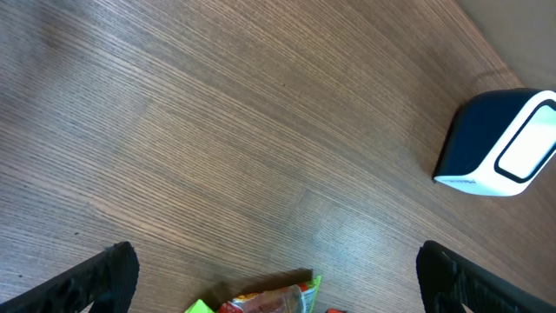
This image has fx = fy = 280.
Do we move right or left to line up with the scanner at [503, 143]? Right.
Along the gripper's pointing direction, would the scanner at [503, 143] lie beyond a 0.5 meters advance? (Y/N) N.
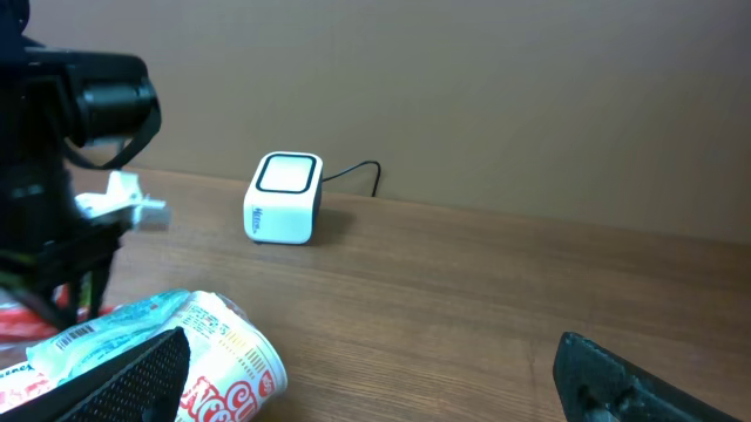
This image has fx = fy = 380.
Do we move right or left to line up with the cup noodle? Left.
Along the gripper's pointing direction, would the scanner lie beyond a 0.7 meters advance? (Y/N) N.
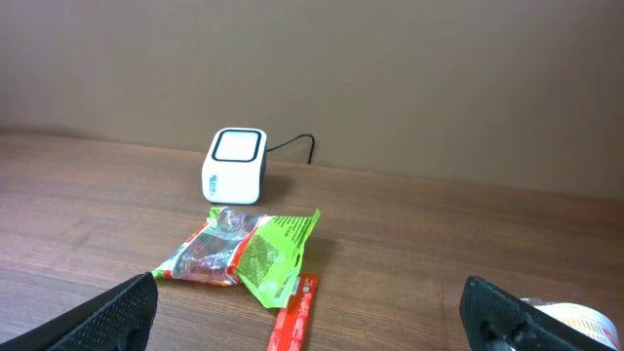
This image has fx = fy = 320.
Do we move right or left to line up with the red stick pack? Left.
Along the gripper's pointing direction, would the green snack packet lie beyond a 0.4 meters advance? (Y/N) N.
